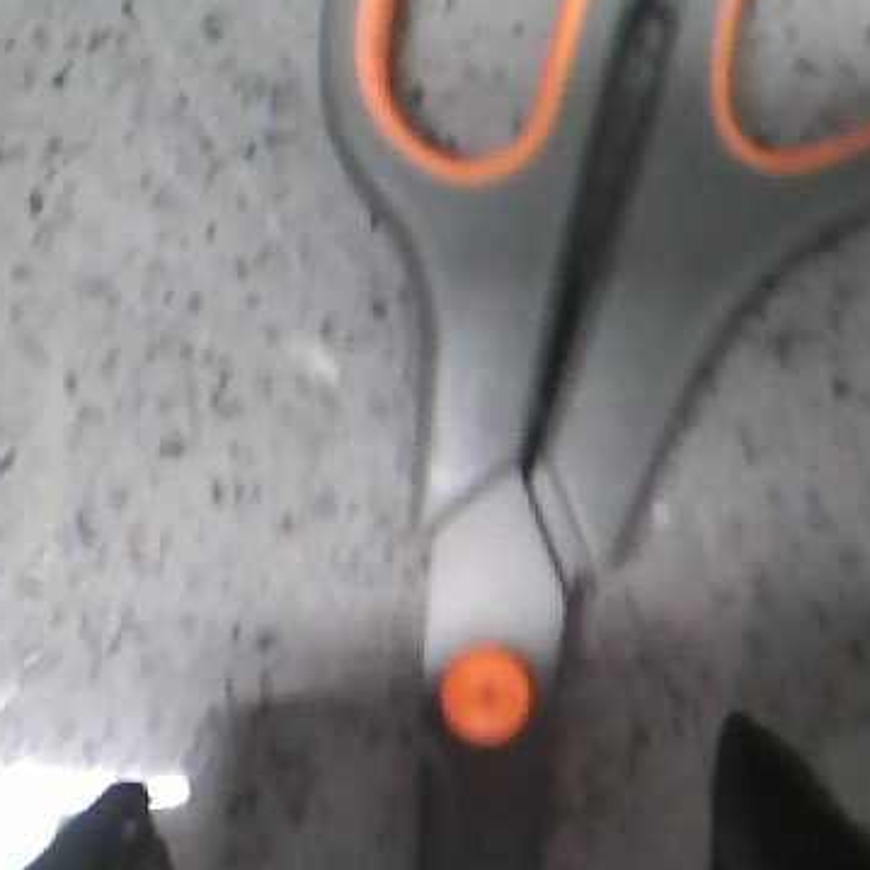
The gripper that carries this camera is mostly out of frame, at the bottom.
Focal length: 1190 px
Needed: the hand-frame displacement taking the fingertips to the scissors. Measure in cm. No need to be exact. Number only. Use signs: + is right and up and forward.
(1, 5, 4)
